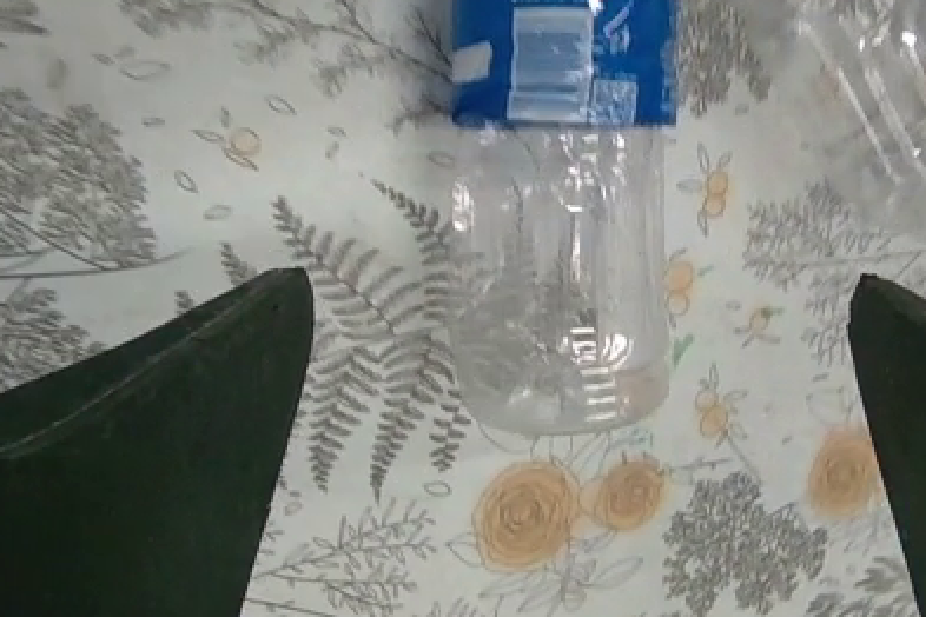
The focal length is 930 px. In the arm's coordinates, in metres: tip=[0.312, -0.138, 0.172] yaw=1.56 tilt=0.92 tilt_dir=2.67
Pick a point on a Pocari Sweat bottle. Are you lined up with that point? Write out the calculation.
Pocari Sweat bottle: at (564, 17)
Spot straight below the gripper: (341, 207)
Gap right in the picture: about 0.045 m
Gap up in the picture: about 0.053 m
Picture right, in the arm's axes = (cos(yaw), sin(yaw)) = (cos(1.56), sin(1.56)) = (0.011, 1.000)
Picture up, in the arm's axes = (-sin(yaw), cos(yaw)) = (-1.000, 0.011)
Move = gap right * picture right + gap up * picture up = 0.045 * (0.011, 1.000) + 0.053 * (-1.000, 0.011) = (-0.053, 0.046) m
Target = tip + move = (0.312, -0.138) + (-0.053, 0.046) = (0.259, -0.092) m
Distance to move = sqrt((-0.053)^2 + 0.046^2) = 0.070 m
Lined up (within 0.02 m)? 0.070 >= 0.02, so no
